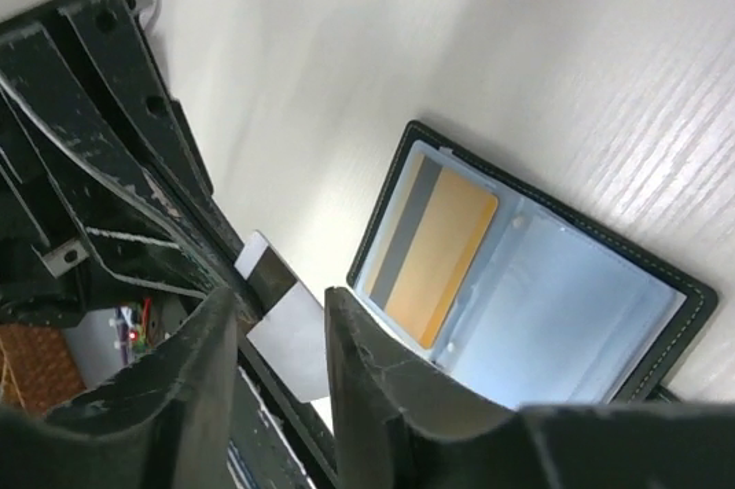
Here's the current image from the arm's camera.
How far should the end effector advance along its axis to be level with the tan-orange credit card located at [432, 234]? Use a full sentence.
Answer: The fingertips would draw level with the tan-orange credit card located at [432, 234] after a forward move of 4.0 in.
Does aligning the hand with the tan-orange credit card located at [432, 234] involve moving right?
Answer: yes
